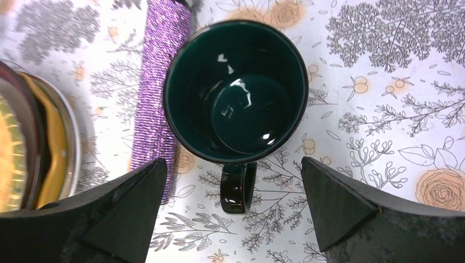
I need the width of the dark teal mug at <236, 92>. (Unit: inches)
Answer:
3.3 in or so.
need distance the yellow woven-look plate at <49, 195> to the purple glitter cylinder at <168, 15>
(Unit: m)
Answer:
Just about 0.191 m.
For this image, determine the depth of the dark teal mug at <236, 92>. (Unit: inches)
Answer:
Its depth is about 8.6 in.
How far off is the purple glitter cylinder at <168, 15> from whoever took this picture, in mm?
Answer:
Close to 208 mm.
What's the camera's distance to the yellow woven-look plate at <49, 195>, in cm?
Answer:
It's about 20.5 cm away.
